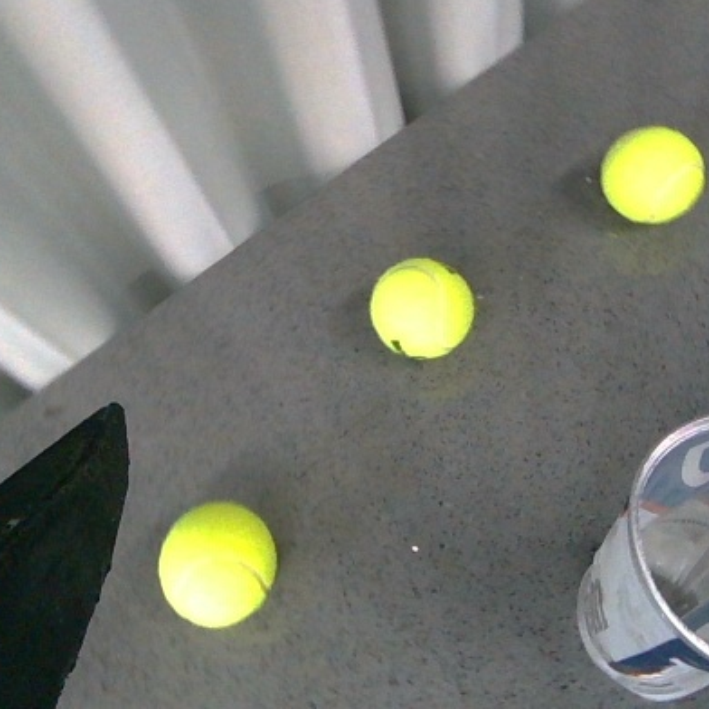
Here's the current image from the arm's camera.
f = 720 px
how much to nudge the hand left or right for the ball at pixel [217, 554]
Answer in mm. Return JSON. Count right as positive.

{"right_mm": -81}

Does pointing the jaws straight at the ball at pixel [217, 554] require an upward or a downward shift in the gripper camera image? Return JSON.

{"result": "down"}

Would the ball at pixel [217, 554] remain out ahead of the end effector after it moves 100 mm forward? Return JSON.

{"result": true}

